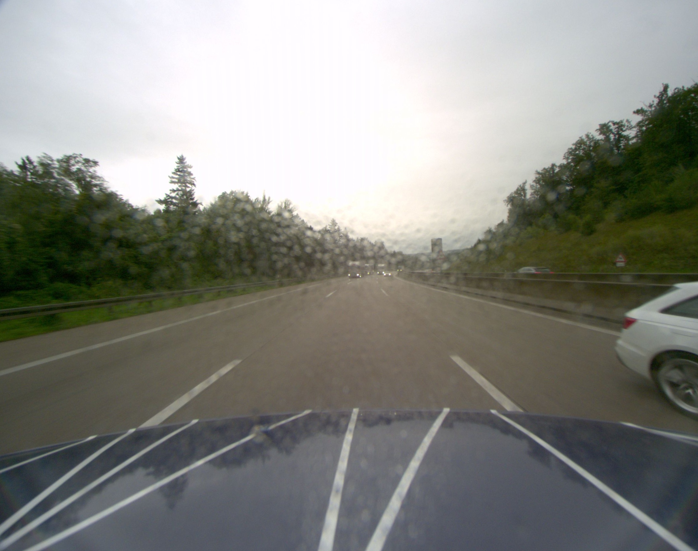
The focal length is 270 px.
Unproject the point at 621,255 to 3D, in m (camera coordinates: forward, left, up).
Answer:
(27.63, -29.04, 2.07)

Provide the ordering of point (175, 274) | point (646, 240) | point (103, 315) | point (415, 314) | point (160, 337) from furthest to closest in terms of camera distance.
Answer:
1. point (646, 240)
2. point (175, 274)
3. point (103, 315)
4. point (415, 314)
5. point (160, 337)

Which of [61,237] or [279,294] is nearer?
[61,237]

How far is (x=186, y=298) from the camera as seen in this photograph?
59.0 ft

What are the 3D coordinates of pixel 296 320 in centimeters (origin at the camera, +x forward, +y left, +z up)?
(952, 184, -158)

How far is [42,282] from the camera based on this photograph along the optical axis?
13.2 meters

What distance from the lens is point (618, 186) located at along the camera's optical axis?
215ft

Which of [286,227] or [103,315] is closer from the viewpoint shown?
[103,315]

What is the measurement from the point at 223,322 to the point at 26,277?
37.2 ft

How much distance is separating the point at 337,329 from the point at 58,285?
1531cm

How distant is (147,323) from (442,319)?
10.4 m

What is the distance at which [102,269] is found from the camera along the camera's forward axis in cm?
1604

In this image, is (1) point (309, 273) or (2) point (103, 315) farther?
(1) point (309, 273)

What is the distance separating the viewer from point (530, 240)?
216 feet

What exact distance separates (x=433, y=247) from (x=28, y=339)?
2906cm

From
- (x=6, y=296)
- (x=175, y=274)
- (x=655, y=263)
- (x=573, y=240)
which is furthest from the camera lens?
(x=573, y=240)

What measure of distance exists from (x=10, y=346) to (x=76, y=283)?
33.0ft

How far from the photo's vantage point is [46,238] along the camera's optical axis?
14.4 metres

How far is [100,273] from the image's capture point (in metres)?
16.2

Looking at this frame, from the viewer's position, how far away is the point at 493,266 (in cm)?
6659

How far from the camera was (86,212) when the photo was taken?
48.6 ft

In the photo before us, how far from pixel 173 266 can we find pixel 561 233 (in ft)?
221

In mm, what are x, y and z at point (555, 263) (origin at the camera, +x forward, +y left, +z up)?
(42368, -33529, 1959)
